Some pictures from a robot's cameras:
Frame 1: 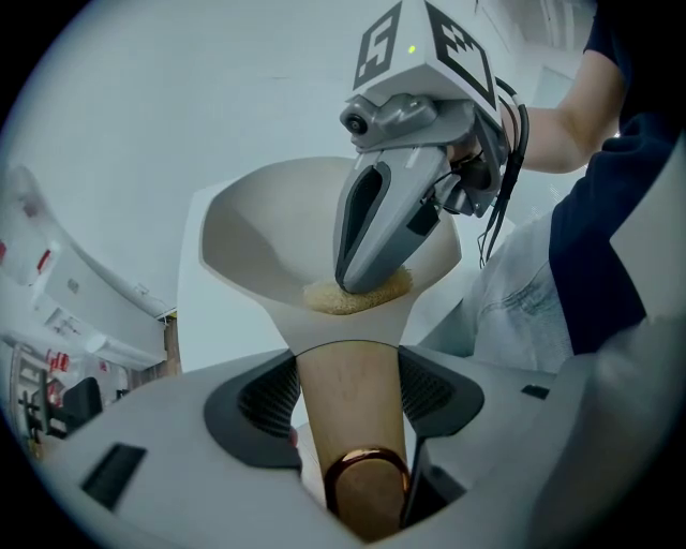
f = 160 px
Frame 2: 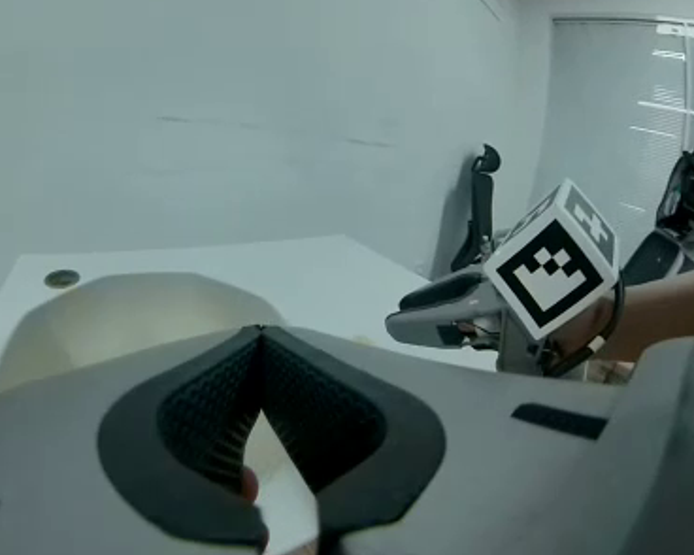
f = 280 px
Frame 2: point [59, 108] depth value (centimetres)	40.8
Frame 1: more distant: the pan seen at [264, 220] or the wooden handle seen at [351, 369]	pan
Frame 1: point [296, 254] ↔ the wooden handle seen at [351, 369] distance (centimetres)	19.9
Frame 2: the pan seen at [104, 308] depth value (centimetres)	30.9
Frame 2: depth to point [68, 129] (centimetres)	45.4
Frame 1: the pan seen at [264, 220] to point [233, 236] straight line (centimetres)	6.5
